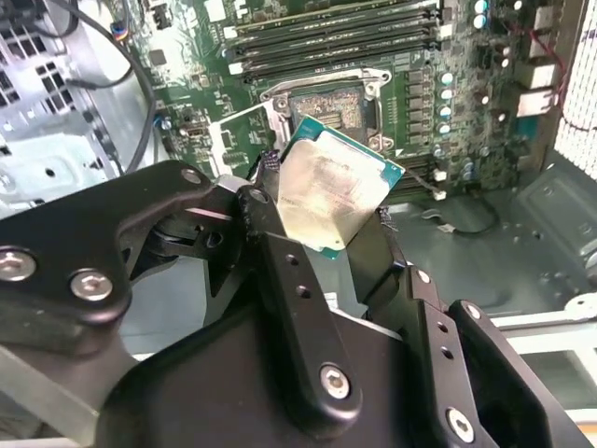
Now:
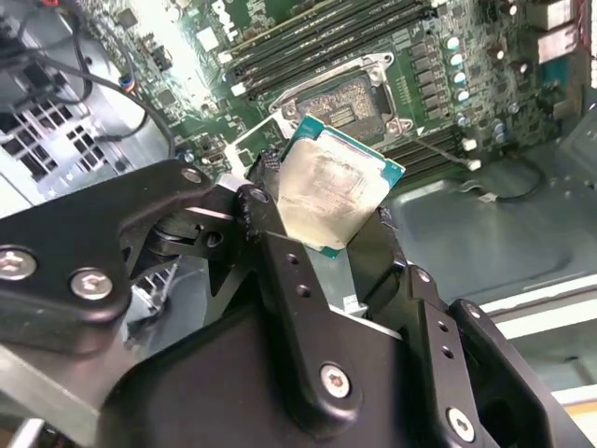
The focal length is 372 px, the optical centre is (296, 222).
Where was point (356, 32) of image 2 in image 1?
[362, 43]
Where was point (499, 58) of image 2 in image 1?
[483, 103]
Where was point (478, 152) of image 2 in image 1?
[445, 184]
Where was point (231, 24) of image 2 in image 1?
[243, 2]
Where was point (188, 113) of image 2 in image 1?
[177, 79]
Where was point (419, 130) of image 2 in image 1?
[397, 151]
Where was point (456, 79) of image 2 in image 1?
[442, 112]
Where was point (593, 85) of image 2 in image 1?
[556, 147]
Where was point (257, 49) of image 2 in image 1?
[264, 33]
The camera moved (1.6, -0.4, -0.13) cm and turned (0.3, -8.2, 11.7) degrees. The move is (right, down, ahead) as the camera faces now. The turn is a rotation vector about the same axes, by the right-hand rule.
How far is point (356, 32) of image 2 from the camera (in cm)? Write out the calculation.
Same point in image 1: (362, 43)
Lens distortion: small
Corrected for the turn = (362, 43) rotated by (-0.3, 8.2, -11.7) degrees = (379, 25)
Disparity in x = 379 - 356 = 23 px
Pixels from centre = 379 - 296 = 83 px
Depth = (focal length · move right - pixels from centre · move ahead) / disparity = (372 · 1.6 - 83 · (-0.13)) / 23 = (595.2 - (-10.79)) / 23 = 605.99 / 23 = 26.3 cm
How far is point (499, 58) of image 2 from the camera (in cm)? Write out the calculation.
Same point in image 1: (483, 103)
Lens distortion: small
Corrected for the turn = (483, 103) rotated by (-0.3, 8.2, -11.7) degrees = (523, 51)
Disparity in x = 523 - 499 = 24 px
Pixels from centre = 523 - 296 = 227 px
Depth = (focal length · move right - pixels from centre · move ahead) / disparity = (372 · 1.6 - 227 · (-0.13)) / 24 = (595.2 - (-29.51)) / 24 = 624.71 / 24 = 26.0 cm
